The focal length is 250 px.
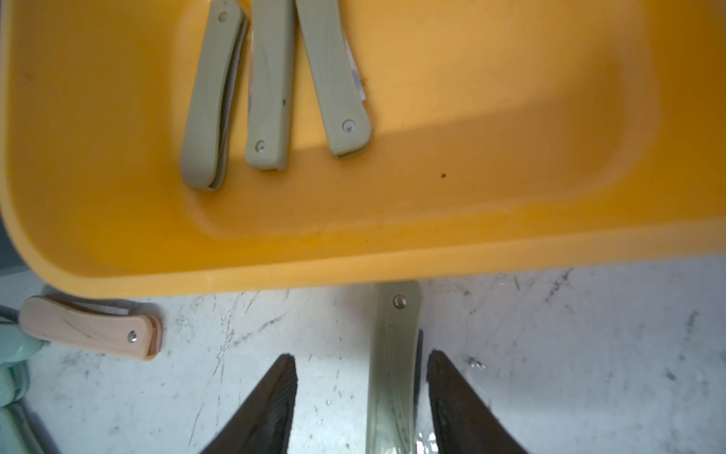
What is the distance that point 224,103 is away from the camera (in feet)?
0.457

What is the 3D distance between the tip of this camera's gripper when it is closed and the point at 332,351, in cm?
3.3

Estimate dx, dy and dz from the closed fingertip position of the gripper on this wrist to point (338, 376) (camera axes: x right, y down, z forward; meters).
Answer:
(-0.010, 0.018, 0.027)

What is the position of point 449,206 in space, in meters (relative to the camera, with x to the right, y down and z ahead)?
(0.041, -0.007, 0.116)

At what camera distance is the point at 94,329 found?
14.5cm

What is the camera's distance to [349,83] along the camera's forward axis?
0.398 ft

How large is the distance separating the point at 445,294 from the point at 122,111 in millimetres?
172

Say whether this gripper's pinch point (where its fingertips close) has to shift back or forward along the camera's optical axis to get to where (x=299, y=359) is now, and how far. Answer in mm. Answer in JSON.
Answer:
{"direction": "forward", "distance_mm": 32}

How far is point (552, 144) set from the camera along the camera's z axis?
0.358 ft

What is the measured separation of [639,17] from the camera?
0.103m

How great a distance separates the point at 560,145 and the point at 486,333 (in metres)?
0.081

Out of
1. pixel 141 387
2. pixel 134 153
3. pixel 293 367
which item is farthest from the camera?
pixel 141 387

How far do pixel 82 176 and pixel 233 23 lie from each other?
10.1cm

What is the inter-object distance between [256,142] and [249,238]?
46 mm

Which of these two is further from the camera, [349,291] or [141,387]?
[141,387]

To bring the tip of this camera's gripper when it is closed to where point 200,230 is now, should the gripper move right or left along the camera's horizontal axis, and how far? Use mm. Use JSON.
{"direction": "left", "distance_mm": 85}

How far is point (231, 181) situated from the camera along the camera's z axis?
14.1 cm

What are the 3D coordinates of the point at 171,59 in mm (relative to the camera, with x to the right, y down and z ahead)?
(-108, -88, 146)

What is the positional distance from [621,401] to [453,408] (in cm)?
8.2

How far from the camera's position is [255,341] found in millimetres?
133

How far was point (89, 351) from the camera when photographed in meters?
0.157

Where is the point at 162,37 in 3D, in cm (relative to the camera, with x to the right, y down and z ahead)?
(-11.0, -9.7, 14.2)

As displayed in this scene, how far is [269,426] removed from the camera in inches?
2.83

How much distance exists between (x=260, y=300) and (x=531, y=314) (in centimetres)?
12.8

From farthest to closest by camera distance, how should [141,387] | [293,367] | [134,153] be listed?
[141,387] > [134,153] > [293,367]

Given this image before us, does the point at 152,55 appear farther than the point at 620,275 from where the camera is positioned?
Yes

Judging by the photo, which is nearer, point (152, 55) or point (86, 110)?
point (86, 110)
